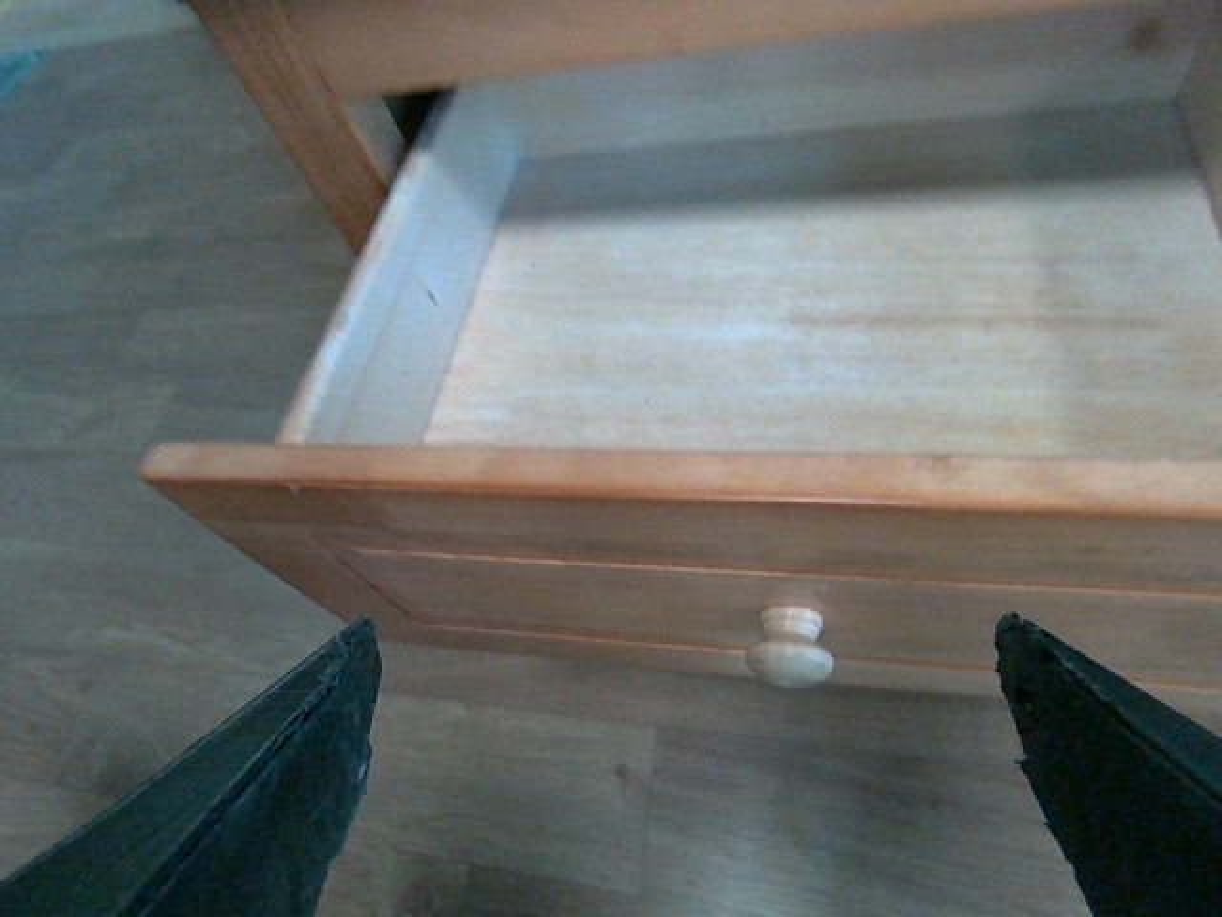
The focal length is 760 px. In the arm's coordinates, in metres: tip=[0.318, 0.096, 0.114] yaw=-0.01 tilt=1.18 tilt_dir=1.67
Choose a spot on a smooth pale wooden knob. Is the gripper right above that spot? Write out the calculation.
Smooth pale wooden knob: pixel (791, 644)
Where the gripper would land: (770, 859)
Error right in the image ≈ 0.015 m
Error up in the image ≈ 0.047 m
Image right, in the arm's axes = (cos(yaw), sin(yaw)) = (cos(-0.01), sin(-0.01)) = (1.000, -0.010)
Image up, in the arm's axes = (-sin(yaw), cos(yaw)) = (0.010, 1.000)
Move = error right · image right + error up · image up = 0.015 · (1.000, -0.010) + 0.047 · (0.010, 1.000) = (0.015, 0.047) m
Target = tip + move = (0.318, 0.096) + (0.015, 0.047) = (0.333, 0.143) m
Length of the move = √(0.015² + 0.047²) = 0.049 m
Lined up (within 0.02 m)? 0.049 ≥ 0.02, so no
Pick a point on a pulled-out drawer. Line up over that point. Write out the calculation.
Pulled-out drawer: pixel (802, 342)
Where the gripper would land: (770, 859)
Error right in the image ≈ 0.037 m
Error up in the image ≈ 0.196 m
Image right, in the arm's axes = (cos(yaw), sin(yaw)) = (cos(-0.01), sin(-0.01)) = (1.000, -0.010)
Image up, in the arm's axes = (-sin(yaw), cos(yaw)) = (0.010, 1.000)
Move = error right · image right + error up · image up = 0.037 · (1.000, -0.010) + 0.196 · (0.010, 1.000) = (0.039, 0.196) m
Target = tip + move = (0.318, 0.096) + (0.039, 0.196) = (0.357, 0.292) m
Length of the move = √(0.039² + 0.196²) = 0.200 m
Lined up before the move (within 0.02 m)? 0.200 ≥ 0.02, so no
